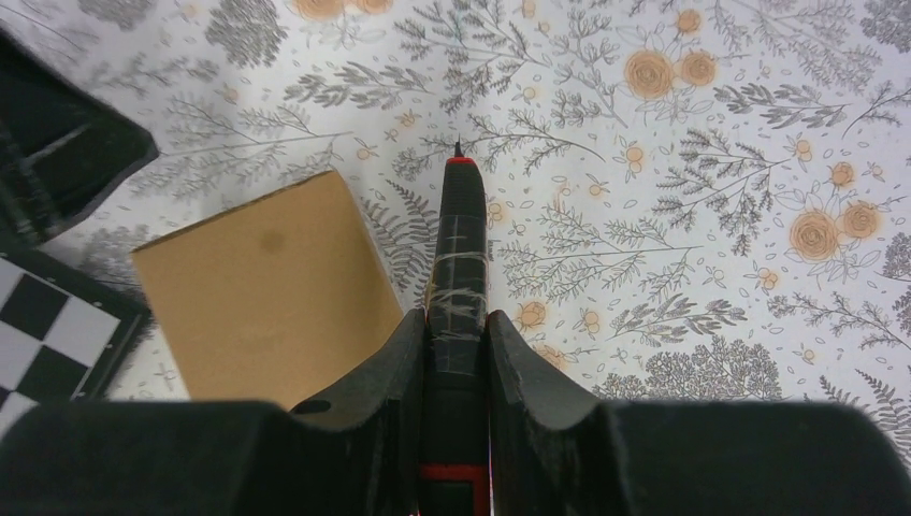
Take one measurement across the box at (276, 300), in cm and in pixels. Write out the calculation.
Physical size ≈ 11.4 cm
Opposite edges: (170, 347), (377, 257)
Apparent size = sqrt((377 - 170)^2 + (347 - 257)^2) = 226 px
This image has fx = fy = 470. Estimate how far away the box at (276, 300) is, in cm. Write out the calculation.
Distance from the camera = focal length * physical size / apparent size = 470 * 11.4 / 226 = 23.7 cm
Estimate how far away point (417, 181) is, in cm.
34.8
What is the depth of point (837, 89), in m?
0.372
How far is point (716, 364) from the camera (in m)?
0.354
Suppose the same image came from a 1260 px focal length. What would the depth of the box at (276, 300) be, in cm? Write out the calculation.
Distance from the camera = focal length * physical size / apparent size = 1260 * 11.4 / 226 = 63.6 cm
